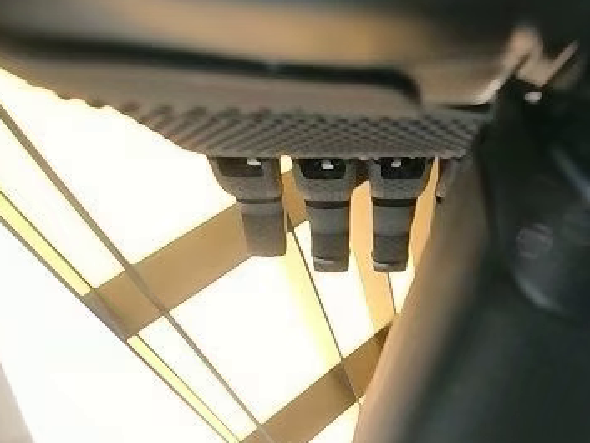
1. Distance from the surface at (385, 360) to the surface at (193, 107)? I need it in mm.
40 millimeters
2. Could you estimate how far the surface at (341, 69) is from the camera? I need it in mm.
Looks like 57 millimeters.
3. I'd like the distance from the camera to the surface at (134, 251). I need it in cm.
Maybe 80.0 centimeters.
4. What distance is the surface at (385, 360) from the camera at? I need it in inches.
I'd estimate 2.6 inches.
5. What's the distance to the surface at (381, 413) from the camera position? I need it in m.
Estimated at 0.064 meters.
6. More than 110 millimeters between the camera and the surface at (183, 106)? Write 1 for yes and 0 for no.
0
